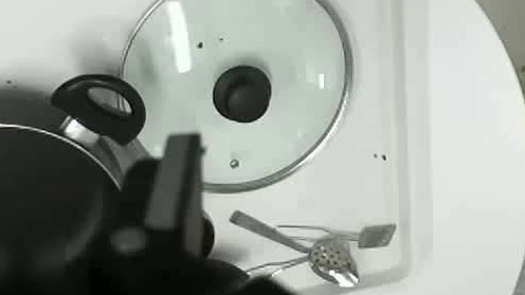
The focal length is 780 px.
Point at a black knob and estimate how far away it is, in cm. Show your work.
Pixel: (242, 91)
Edges: (213, 94), (270, 94)
Apparent size = 270 - 213 = 57 px
True size ≈ 5.9 cm
Depth = focal length * true size / apparent size = 780 * 5.9 / 57 = 80.7 cm
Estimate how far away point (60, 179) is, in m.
0.813
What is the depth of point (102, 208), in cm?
83.2
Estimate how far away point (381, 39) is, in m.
0.820
